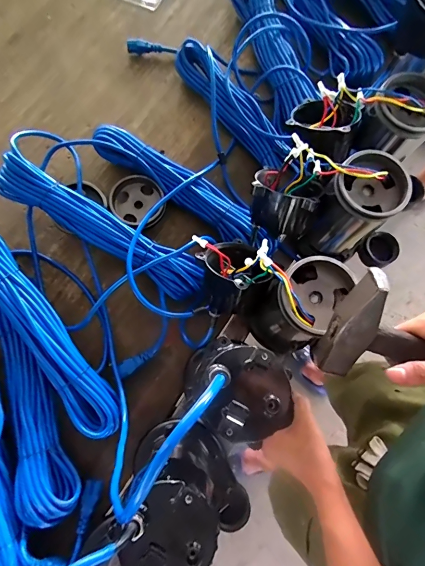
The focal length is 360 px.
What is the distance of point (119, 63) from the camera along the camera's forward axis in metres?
0.694

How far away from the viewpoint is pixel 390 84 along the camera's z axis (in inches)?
18.76

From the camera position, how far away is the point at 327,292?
1.382ft

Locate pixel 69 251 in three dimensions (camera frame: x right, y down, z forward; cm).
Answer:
(-23.9, -5.3, 59.9)

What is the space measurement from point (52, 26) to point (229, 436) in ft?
2.598

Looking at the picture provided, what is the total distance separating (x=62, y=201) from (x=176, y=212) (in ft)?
0.581

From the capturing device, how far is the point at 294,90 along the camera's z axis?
2.072ft

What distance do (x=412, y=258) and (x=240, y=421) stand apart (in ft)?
4.877

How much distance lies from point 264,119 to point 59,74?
388 millimetres

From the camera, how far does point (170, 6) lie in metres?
0.712

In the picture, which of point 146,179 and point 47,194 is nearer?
point 47,194

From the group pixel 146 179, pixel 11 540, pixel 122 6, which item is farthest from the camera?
pixel 122 6

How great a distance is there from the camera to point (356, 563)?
0.375m

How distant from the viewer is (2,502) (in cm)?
46.6

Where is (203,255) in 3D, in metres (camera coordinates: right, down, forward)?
(-0.012, -0.036, 0.468)

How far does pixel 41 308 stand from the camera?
1.664 feet

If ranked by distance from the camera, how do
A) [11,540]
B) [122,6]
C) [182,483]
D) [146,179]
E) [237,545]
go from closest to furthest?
1. [182,483]
2. [11,540]
3. [146,179]
4. [122,6]
5. [237,545]

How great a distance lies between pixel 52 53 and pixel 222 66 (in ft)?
1.045

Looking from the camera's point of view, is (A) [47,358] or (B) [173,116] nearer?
(A) [47,358]

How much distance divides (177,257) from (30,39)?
51.6cm

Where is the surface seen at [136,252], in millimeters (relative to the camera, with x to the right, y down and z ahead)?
(-113, -45, 535)

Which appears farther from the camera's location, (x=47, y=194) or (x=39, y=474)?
(x=47, y=194)

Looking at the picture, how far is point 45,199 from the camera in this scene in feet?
1.724
